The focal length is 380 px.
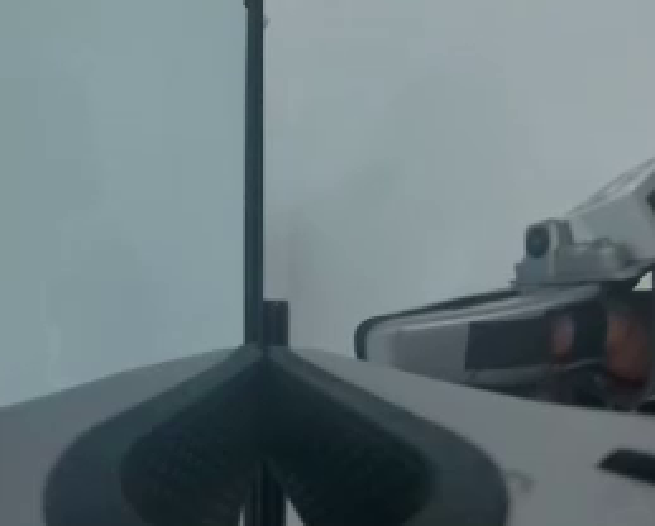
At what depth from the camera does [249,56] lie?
10.60 inches

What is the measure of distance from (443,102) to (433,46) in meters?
0.136

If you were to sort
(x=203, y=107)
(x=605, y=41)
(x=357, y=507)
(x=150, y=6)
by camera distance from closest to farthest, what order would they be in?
(x=357, y=507)
(x=150, y=6)
(x=203, y=107)
(x=605, y=41)

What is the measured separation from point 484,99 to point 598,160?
251mm

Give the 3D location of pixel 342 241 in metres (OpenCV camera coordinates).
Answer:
(0.033, -0.045, 0.832)

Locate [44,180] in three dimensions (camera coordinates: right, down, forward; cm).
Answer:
(-12.7, -3.1, 14.0)

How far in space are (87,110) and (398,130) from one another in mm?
715

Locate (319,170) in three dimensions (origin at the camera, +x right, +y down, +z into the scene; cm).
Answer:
(-1.4, -20.6, 84.7)

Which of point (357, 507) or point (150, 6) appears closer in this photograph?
point (357, 507)

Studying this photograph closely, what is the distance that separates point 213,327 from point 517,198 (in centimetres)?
65.4

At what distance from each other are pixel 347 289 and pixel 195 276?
61.1cm

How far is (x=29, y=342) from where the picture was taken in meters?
0.141

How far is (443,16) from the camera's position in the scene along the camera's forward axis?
28.78 inches

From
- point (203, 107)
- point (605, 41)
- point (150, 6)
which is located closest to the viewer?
point (150, 6)

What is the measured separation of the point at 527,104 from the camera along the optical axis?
688 mm

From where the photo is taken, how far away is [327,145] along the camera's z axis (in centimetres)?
84.1

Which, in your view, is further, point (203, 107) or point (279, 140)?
point (279, 140)

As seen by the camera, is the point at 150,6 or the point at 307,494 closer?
the point at 307,494

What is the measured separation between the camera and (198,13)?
220 mm

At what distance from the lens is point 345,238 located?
83.2 cm

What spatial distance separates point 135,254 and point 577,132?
78.6 cm

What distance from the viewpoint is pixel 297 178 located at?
0.869 metres

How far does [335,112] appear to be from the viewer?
0.832 m
